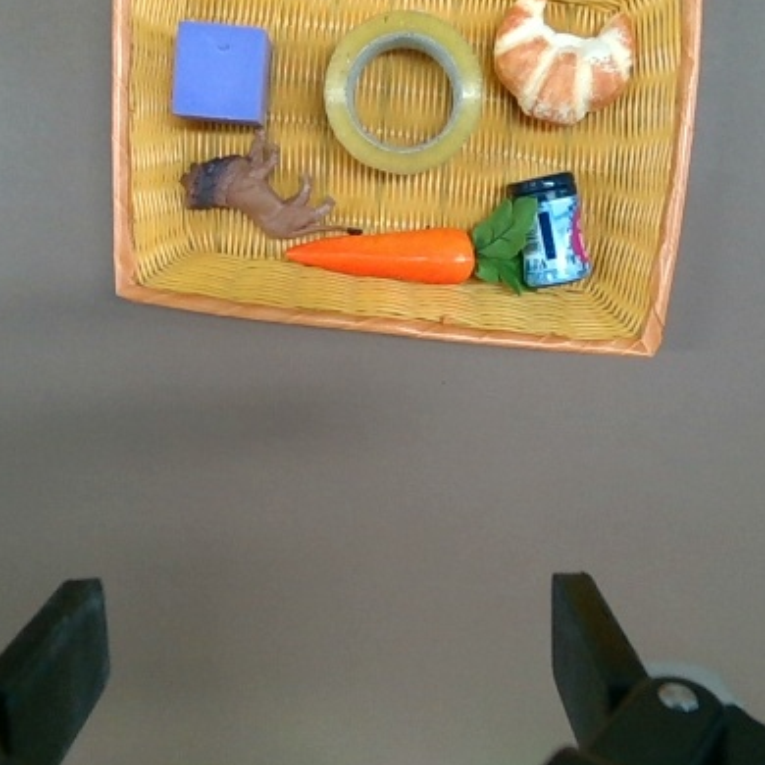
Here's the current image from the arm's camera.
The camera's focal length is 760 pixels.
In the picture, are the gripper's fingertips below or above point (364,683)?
The gripper's fingertips appear above point (364,683) in the picture.
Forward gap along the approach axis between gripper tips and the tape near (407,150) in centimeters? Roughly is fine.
Approx. 42 cm.
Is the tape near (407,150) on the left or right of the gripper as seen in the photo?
Going by the photo, right.
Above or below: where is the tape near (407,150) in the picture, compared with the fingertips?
In the picture, the tape near (407,150) is above the fingertips.
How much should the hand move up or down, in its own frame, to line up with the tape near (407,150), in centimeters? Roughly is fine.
Shift 13 cm up.
